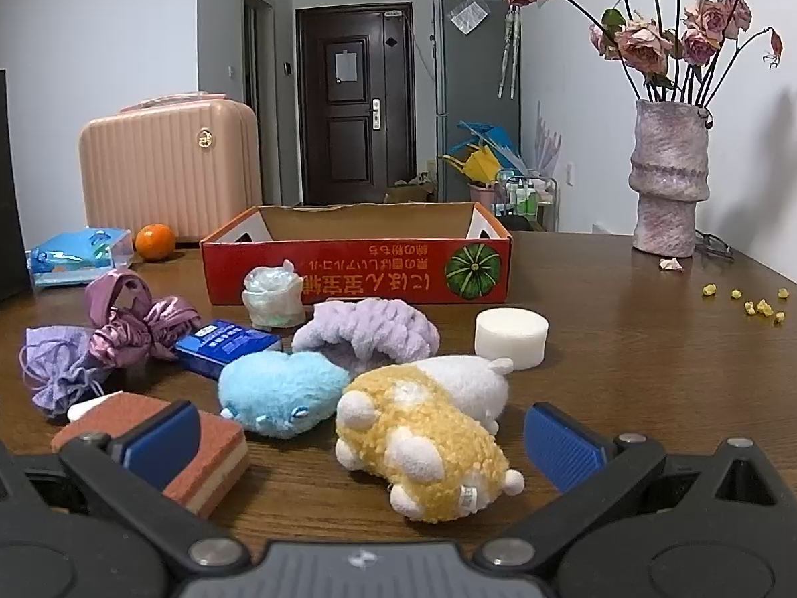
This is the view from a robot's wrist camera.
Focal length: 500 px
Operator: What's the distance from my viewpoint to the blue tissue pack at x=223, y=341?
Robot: Maybe 38.3 cm.
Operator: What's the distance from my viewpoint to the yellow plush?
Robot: Maybe 23.8 cm.
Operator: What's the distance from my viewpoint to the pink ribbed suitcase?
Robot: Maybe 73.7 cm.
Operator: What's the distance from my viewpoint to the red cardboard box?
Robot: Maybe 49.9 cm.
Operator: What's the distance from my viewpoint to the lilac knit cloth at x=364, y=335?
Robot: Maybe 34.4 cm.
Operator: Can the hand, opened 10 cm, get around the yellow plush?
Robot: yes
